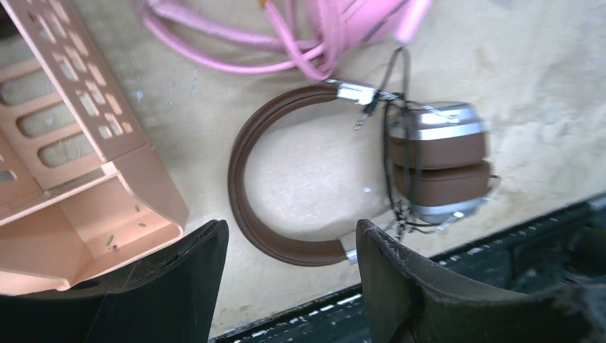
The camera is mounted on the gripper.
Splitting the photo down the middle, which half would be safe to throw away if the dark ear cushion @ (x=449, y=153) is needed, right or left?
left
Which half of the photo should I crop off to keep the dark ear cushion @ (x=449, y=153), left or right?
left
